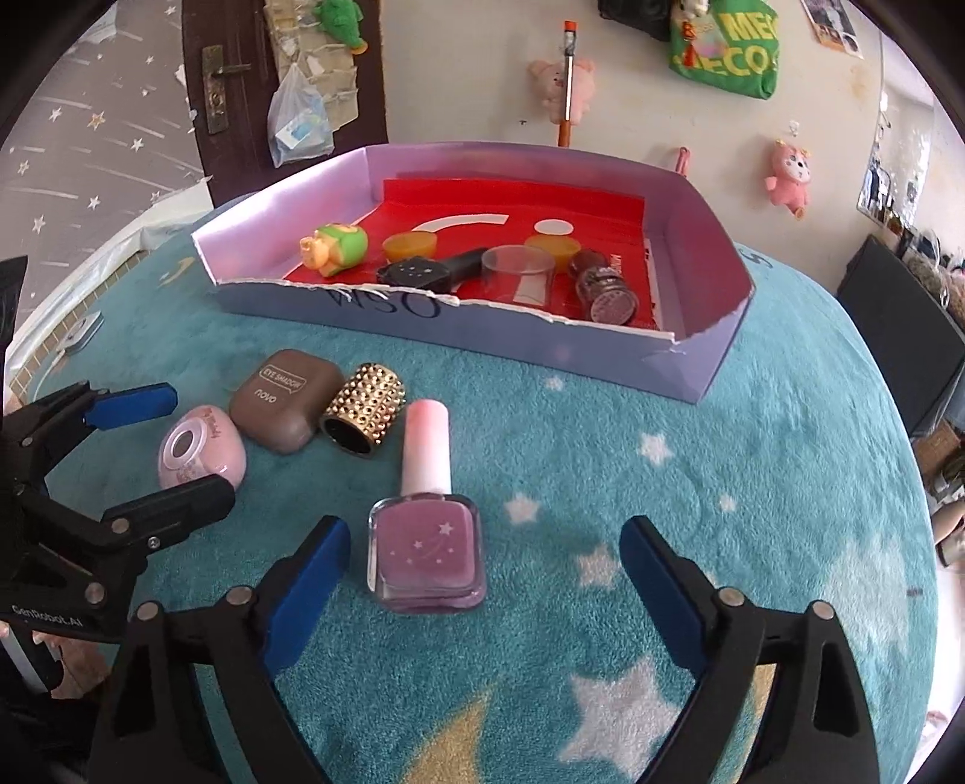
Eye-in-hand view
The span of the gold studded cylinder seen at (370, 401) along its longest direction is 3.6 centimeters.
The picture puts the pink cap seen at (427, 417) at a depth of 13.5 centimeters.
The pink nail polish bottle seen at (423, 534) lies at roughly 10.3 centimeters from the camera.
